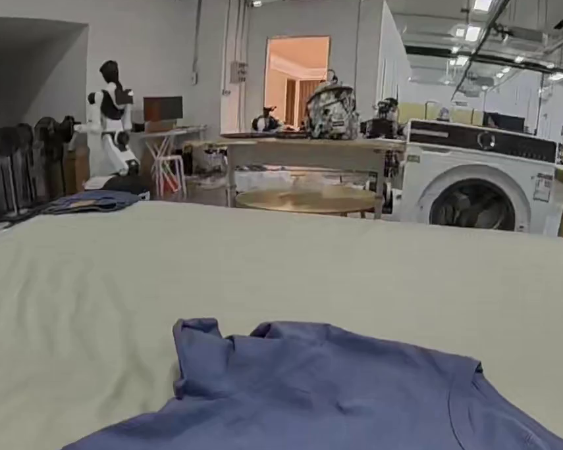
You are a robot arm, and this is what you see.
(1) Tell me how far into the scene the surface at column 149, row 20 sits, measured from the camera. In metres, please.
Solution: 5.211 m.
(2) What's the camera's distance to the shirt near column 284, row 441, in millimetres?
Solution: 266 mm.
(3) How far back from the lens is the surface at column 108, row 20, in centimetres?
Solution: 453.8 cm.
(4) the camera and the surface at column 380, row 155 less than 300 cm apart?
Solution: Yes.
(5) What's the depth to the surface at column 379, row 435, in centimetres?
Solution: 26.2 cm.
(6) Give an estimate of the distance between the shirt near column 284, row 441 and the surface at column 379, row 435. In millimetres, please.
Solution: 79 mm.
